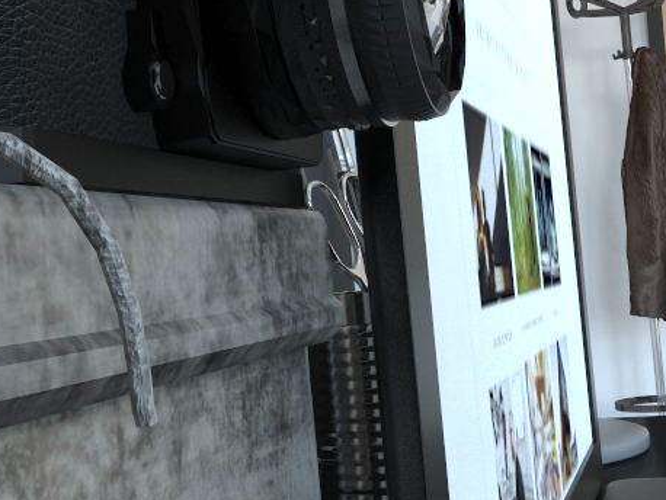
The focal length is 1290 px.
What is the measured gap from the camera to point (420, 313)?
26 cm

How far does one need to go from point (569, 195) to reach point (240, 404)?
19.0 inches

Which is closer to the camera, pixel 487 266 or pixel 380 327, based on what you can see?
pixel 380 327

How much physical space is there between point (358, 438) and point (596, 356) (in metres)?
3.53

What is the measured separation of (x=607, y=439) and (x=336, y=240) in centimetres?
86

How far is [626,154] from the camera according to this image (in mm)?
3669

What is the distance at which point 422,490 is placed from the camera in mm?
254

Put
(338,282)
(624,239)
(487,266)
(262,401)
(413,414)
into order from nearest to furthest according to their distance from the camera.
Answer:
(262,401), (413,414), (487,266), (338,282), (624,239)

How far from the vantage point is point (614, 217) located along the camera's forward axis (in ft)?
13.7

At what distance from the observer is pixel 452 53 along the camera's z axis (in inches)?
8.5

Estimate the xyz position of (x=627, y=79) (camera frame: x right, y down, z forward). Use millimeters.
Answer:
(820, -479, 3706)

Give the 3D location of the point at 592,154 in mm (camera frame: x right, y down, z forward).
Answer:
(816, -301, 4176)

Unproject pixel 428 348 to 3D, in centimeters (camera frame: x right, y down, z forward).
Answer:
(2, 2, 27)

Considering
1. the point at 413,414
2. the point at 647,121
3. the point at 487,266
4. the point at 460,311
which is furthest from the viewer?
the point at 647,121

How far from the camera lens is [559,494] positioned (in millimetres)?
494

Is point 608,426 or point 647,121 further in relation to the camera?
point 647,121

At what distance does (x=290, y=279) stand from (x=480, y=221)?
0.16 meters

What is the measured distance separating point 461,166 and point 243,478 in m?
0.16

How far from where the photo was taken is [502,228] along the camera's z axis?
0.41m

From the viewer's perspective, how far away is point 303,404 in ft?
0.78

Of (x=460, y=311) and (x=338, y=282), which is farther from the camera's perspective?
(x=338, y=282)

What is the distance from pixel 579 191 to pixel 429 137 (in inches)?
156

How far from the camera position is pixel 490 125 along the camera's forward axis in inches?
16.0
